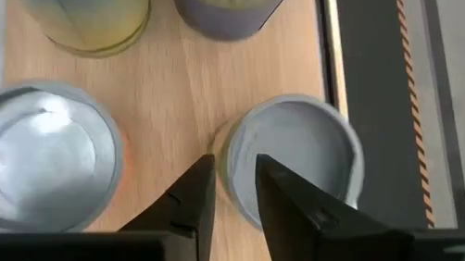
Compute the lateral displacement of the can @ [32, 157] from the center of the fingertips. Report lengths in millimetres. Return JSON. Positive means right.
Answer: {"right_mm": -86}
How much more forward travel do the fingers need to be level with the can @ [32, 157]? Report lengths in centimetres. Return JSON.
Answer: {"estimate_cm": 1.4}
